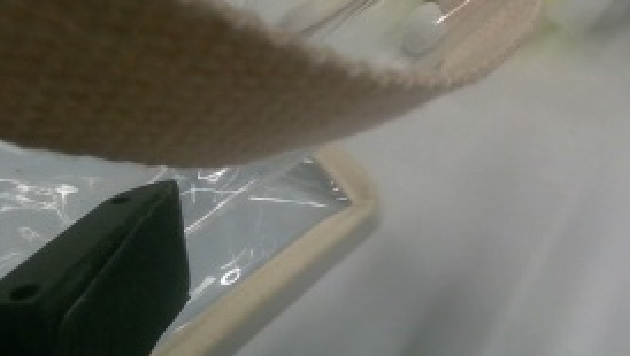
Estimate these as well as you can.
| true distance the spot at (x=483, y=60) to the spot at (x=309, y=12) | 21.2 cm. |
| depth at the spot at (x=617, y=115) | 23.1 cm. |
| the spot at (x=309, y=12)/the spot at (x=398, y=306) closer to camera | The spot at (x=398, y=306). |
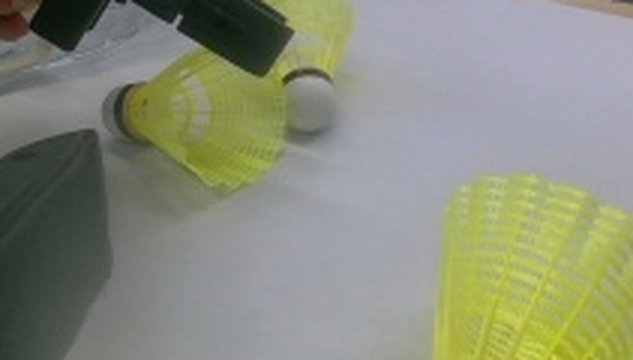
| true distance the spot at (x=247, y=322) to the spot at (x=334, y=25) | 17.3 cm. |
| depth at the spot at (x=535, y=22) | 41.8 cm. |
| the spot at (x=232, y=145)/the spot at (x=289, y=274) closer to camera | The spot at (x=289, y=274). |
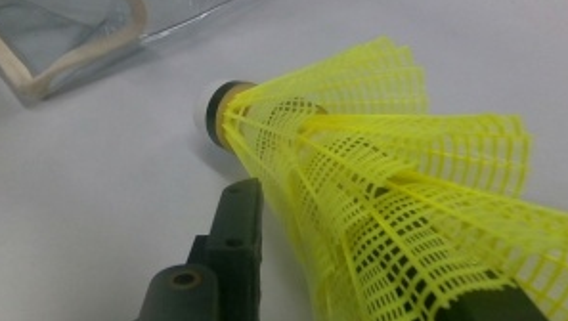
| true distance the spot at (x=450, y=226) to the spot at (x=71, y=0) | 25.5 cm. |
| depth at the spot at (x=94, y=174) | 16.3 cm. |
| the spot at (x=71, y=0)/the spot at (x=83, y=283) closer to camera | The spot at (x=83, y=283). |
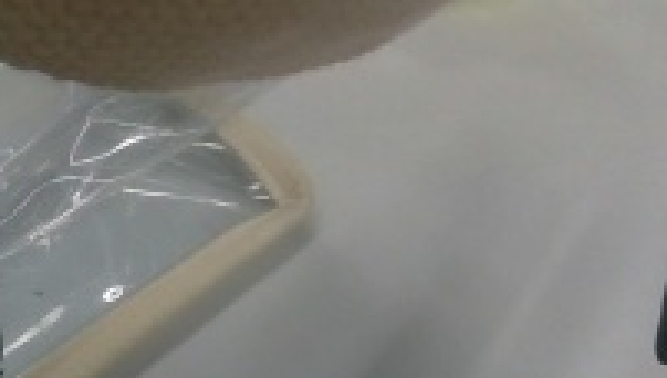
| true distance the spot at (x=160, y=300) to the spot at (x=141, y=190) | 3.6 cm. |
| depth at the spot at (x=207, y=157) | 18.8 cm. |
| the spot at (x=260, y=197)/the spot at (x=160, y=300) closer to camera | The spot at (x=160, y=300). |
